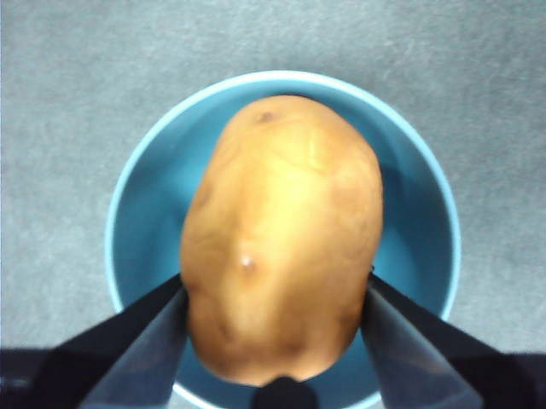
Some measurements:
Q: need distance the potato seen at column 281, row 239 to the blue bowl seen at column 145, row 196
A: 7.7cm
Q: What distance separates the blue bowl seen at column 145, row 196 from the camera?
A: 14.8cm
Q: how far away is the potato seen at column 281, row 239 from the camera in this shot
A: 9.1cm
